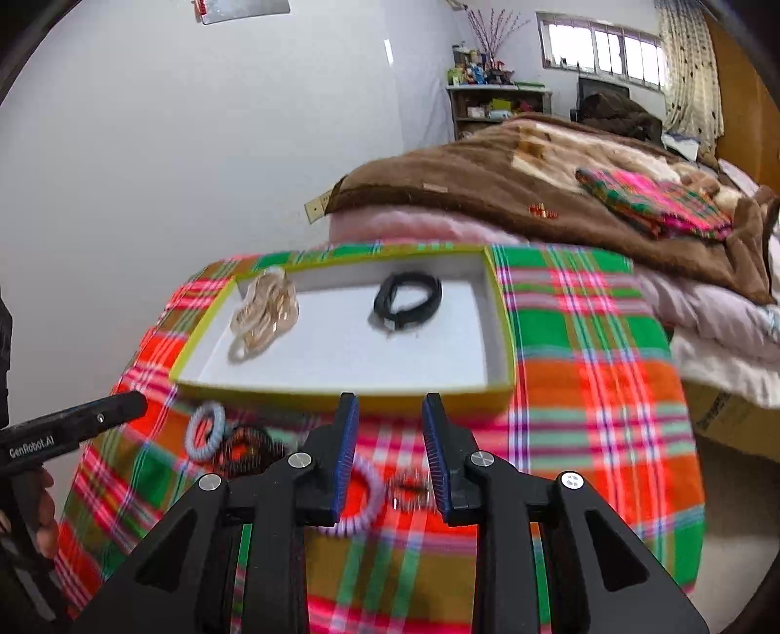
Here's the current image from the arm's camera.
Input: How wide is the black wristband at pixel 423,311 from the gripper's point of view, in cm? No need to be exact. Format: JSON
Output: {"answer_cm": 6}
Input: I need to know which of the black wristband at pixel 423,311 and the brown blanket at pixel 488,177 is farther from the camera. Format: JSON
Output: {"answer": "brown blanket"}
